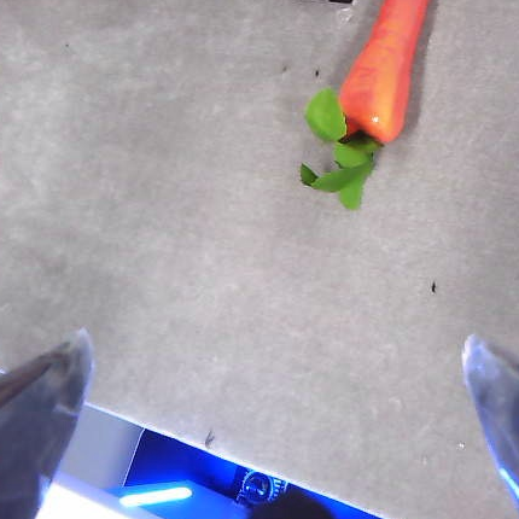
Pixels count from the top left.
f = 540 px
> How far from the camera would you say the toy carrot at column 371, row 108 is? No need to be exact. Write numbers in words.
Twelve inches.
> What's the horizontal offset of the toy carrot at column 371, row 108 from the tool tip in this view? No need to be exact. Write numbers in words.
Right two inches.
